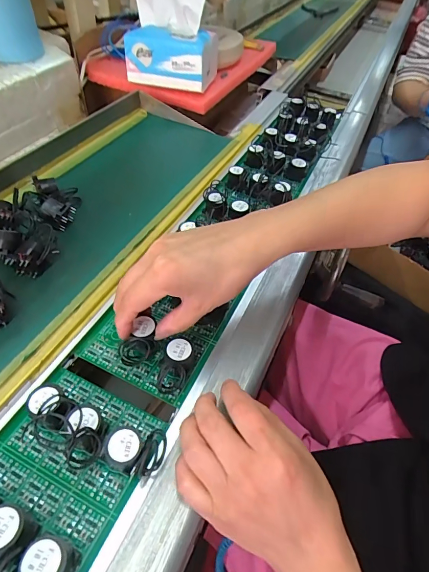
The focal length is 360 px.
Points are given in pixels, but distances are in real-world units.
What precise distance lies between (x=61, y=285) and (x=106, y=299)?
0.059m

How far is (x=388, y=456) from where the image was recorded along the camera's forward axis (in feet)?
1.124

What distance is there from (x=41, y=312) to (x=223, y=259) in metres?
0.200

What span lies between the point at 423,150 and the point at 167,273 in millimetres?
941

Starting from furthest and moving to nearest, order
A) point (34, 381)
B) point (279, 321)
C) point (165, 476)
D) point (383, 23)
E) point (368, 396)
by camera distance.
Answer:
point (383, 23) > point (368, 396) > point (279, 321) > point (34, 381) > point (165, 476)

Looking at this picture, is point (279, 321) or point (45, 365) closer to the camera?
point (45, 365)

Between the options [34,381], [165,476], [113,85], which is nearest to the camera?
[165,476]

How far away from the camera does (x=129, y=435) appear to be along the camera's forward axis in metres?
0.252

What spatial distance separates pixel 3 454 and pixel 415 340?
530 mm

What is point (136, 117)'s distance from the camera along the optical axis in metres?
0.576

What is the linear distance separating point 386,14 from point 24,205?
1.479m

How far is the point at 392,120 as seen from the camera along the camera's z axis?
1.234 meters

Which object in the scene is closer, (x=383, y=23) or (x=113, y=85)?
(x=113, y=85)

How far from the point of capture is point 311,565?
22.3 centimetres

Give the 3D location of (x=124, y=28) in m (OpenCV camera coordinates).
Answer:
(-0.172, -0.494, 0.671)

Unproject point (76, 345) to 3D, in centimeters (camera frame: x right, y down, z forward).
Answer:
(-12.3, 5.3, 32.4)

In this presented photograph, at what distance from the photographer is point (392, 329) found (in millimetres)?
544

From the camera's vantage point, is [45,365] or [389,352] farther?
[389,352]

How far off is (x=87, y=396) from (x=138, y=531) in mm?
107

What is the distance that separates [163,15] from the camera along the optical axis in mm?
561

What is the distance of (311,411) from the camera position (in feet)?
1.562

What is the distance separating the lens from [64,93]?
0.582 m

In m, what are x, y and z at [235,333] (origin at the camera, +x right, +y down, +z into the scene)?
(0.020, 0.044, 0.335)
